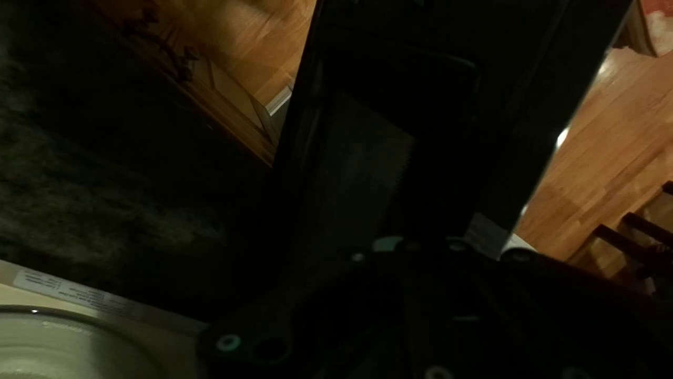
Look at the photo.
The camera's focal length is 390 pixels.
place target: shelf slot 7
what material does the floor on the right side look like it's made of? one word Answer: wood
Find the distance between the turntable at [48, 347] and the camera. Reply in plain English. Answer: The camera is separated from the turntable at [48, 347] by 380 millimetres.
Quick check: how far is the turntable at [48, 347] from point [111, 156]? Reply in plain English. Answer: A string stretched from the turntable at [48, 347] to point [111, 156] would measure 198 millimetres.
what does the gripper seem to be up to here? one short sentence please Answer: it seems to be working at an open microwave, maybe putting something in or closing the door.
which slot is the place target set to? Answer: shelf slot 7
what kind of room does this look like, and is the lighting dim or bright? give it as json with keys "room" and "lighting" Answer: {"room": "kitchen", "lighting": "dim"}
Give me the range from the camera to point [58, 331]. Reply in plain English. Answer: From the lens, point [58, 331] is about 382 millimetres away.
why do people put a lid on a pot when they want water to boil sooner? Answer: the lid traps heat and steam, so the water warms up faster.
